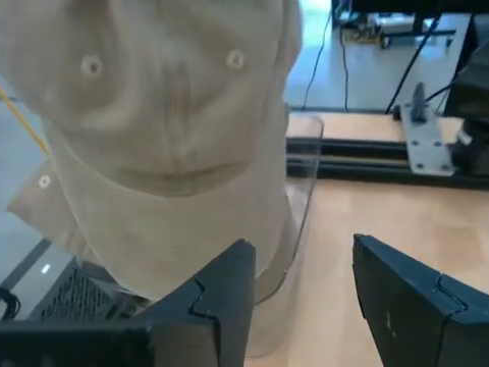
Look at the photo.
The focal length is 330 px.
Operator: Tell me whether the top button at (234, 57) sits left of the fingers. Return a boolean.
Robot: true
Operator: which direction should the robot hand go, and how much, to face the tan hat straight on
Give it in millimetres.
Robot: That's 61 mm to the left and 51 mm up.
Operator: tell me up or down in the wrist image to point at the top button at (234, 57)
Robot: It's up.
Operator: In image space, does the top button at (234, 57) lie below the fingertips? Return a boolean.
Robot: False.
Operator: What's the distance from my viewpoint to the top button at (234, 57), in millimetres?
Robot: It's about 145 mm away.
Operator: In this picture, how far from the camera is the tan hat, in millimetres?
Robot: 137 mm or so.
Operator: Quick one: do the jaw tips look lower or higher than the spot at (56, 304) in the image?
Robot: In the image, the jaw tips appear higher than the spot at (56, 304).
